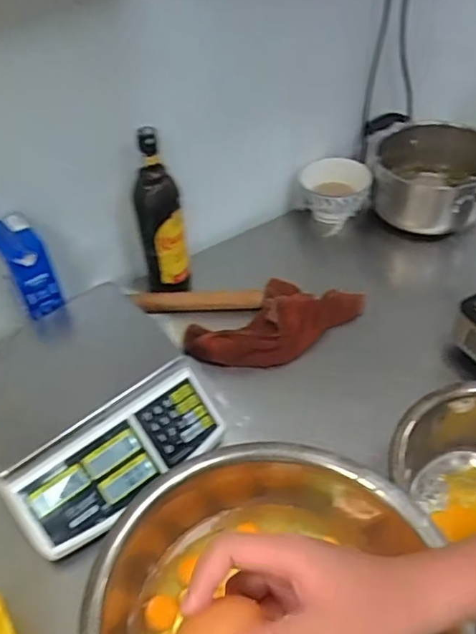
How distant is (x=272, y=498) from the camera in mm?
649

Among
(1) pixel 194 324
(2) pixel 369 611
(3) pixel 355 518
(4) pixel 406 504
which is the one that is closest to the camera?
(2) pixel 369 611

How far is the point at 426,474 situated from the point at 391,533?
0.417 feet

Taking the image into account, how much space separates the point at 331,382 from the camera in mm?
819

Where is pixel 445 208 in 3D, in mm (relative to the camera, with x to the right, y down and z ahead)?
(355, -183, 1014)

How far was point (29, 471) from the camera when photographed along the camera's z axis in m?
0.622

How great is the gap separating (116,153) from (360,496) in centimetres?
59.1

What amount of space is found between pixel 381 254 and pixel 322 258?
112 mm

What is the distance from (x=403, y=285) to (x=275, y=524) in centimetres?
64.8

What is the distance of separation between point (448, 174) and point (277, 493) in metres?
0.905

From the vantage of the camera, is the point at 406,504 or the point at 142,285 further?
the point at 142,285

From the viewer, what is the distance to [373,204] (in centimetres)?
115.9

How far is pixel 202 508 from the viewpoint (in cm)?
67.2

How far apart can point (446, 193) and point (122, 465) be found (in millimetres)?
698

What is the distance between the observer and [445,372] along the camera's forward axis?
85.8cm

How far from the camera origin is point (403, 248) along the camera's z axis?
3.650 feet

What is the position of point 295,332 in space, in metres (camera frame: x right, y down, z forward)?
(0.088, 0.026, 0.874)

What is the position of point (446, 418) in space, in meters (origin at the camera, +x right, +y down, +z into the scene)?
(0.246, 0.121, 0.671)

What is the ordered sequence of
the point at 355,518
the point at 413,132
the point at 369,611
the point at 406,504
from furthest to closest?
the point at 413,132, the point at 355,518, the point at 406,504, the point at 369,611

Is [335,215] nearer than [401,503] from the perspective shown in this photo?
No

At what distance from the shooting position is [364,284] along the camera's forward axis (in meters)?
1.157

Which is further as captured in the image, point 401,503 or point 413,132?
point 413,132

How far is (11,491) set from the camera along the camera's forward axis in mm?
611
